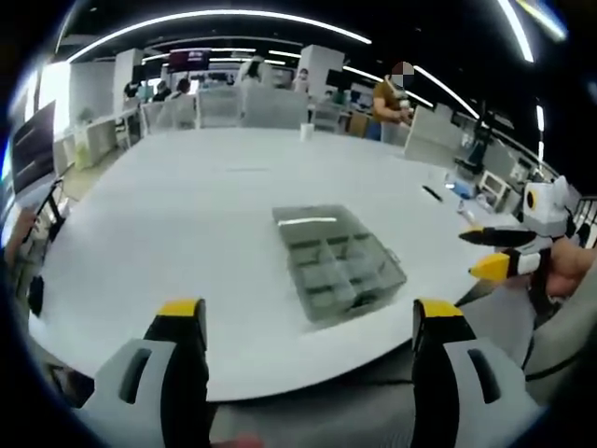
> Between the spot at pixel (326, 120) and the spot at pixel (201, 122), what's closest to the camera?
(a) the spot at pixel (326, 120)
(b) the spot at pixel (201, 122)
b
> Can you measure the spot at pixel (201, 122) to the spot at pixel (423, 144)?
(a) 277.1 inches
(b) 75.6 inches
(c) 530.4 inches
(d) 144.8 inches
b
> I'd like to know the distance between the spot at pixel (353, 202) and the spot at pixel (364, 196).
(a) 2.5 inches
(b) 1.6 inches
a
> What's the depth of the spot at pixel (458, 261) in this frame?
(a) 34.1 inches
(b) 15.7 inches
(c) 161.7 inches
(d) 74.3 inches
b
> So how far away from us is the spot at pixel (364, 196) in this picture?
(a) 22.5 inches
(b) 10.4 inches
a
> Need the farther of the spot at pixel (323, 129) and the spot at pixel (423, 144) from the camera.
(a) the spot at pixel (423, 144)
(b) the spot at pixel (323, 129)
b
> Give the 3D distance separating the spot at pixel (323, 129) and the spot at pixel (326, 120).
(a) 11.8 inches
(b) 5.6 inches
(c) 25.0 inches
b
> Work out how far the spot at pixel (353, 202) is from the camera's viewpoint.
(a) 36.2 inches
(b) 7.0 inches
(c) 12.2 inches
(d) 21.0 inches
d
